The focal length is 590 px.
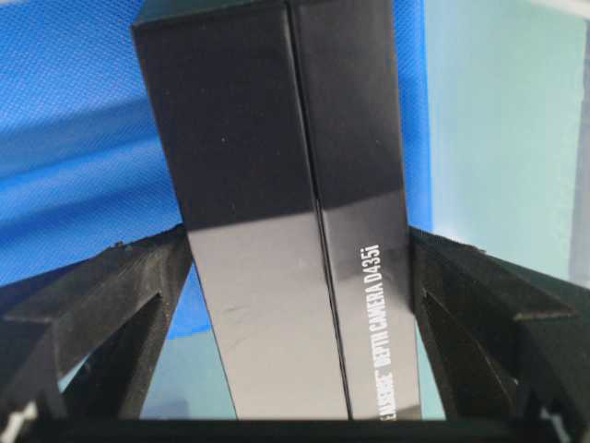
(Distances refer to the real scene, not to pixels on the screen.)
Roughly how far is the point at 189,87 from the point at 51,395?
0.06 m

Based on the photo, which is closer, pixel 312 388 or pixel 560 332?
pixel 560 332

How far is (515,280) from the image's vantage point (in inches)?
4.38

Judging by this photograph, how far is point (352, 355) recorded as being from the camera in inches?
6.07

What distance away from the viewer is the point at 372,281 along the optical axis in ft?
0.47

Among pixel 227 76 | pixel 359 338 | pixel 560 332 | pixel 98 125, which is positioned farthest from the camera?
pixel 98 125

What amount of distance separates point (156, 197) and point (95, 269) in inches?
3.92

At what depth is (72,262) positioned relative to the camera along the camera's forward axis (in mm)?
227

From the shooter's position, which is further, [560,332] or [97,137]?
[97,137]

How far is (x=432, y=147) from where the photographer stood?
0.23 m

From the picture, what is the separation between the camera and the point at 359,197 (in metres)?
0.13

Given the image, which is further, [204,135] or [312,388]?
[312,388]

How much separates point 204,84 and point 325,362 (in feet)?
0.26

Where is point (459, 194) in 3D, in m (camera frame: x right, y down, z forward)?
(0.066, -0.009, 0.225)

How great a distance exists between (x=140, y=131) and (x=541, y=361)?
159 millimetres

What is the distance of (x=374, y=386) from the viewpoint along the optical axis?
0.524ft

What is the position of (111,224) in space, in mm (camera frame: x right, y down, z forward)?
(-67, 3, 223)

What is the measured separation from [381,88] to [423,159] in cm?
11.2

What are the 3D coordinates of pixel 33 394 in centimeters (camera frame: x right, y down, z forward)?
(-3.9, 2.7, 9.0)

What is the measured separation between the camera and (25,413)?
0.09 metres

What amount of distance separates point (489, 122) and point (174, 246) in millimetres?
115

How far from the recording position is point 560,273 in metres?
0.19

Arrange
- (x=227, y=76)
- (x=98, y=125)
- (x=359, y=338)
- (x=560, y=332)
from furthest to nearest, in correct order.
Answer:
(x=98, y=125) → (x=359, y=338) → (x=227, y=76) → (x=560, y=332)
